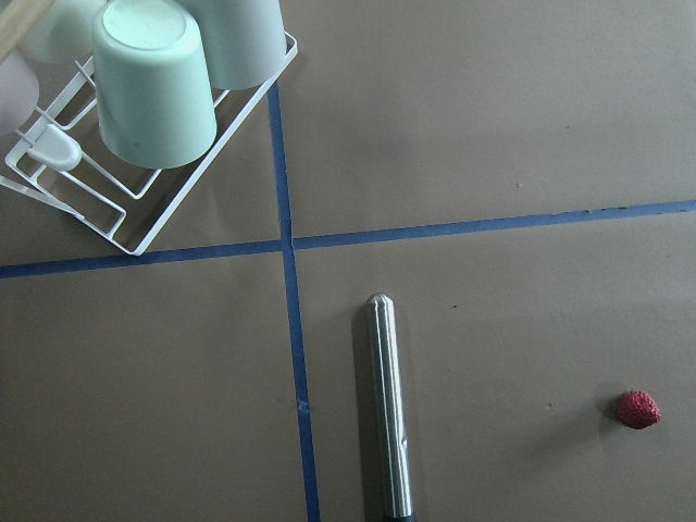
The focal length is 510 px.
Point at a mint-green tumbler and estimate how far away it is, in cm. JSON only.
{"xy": [156, 109], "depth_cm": 29.8}
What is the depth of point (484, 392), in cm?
42.3
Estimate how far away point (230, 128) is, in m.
0.426
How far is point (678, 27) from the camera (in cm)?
46.8
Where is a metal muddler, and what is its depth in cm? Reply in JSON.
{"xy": [381, 307], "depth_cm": 40.8}
